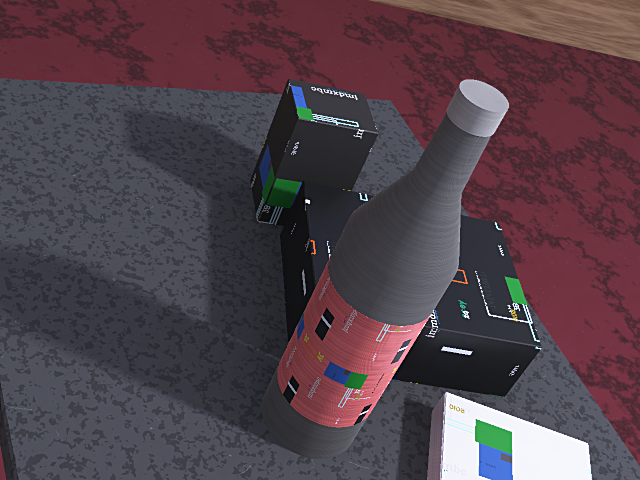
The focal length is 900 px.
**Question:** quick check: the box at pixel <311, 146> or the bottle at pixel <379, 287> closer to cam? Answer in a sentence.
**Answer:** The bottle sits closer.

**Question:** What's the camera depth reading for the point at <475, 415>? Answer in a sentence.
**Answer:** I'd estimate 0.705 m.

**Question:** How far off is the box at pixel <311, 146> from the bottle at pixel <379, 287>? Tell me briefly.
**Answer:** About 0.259 m.

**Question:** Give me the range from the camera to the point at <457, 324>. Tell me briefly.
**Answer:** Somewhere near 0.711 m.

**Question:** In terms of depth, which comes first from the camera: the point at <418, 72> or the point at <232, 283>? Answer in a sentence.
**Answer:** The point at <232, 283> is nearer the lens.

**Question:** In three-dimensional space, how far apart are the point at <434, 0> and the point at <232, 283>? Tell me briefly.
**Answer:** 3.051 m or so.

